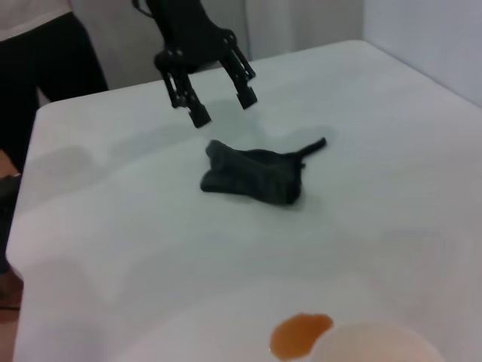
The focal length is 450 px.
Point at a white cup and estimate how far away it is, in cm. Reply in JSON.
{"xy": [357, 342], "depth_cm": 34.2}
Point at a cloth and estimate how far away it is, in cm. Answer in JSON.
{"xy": [263, 175], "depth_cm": 48.2}
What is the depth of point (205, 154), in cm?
57.5
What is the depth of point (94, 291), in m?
0.407
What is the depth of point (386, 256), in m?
0.410
